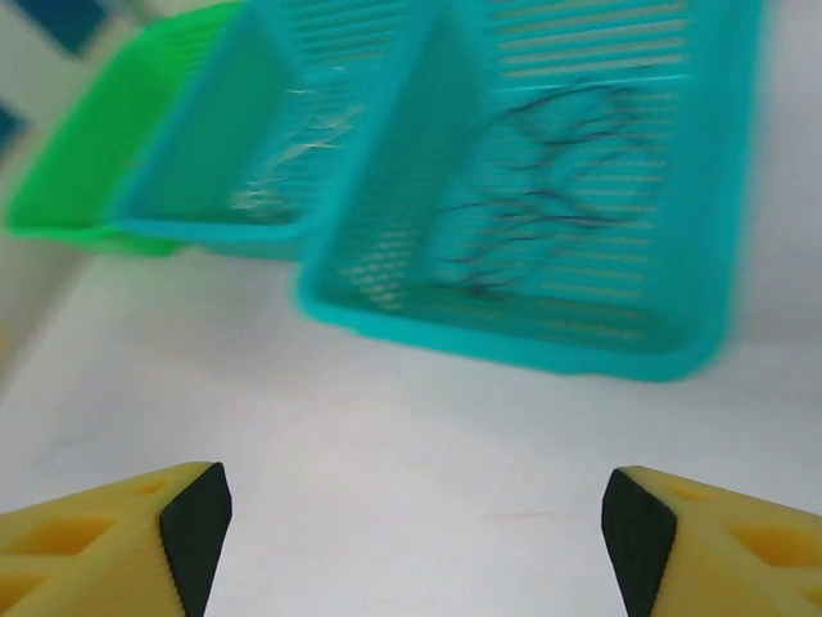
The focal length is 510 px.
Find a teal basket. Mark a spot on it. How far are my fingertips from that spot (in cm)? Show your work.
Where the fingertips would meet: at (415, 489), depth ≈ 9.4 cm
Teal basket: at (537, 196), depth ≈ 42.8 cm
Ahead = object depth - fingertip depth = 42.8 - 9.4 = 33.4 cm
Right of the fingertips ≈ 10.8 cm
Down from the fingertips ≈ -12.9 cm
Total distance = √(ahead² + right² + down²) = √(33.4² + 10.8² + (-12.9)²) = 37.4 cm
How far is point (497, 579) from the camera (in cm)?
30.9
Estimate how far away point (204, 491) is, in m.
0.085
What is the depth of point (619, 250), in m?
0.374
